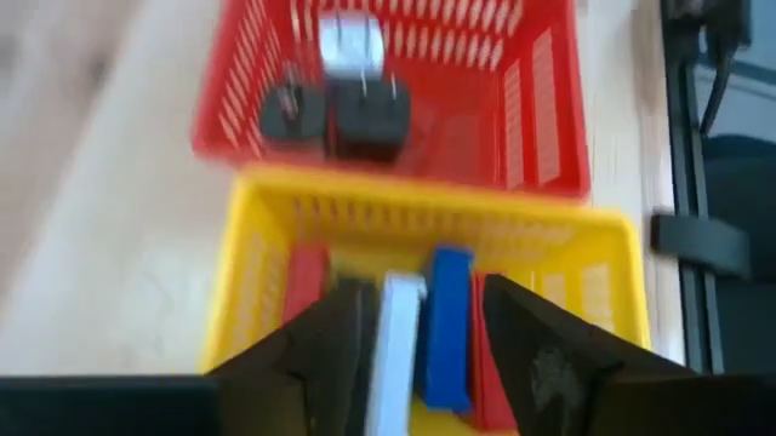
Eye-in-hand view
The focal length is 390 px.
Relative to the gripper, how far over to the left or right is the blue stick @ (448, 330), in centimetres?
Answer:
About 1.1 centimetres right.
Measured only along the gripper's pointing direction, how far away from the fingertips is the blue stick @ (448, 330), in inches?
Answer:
Looks like 1.1 inches.
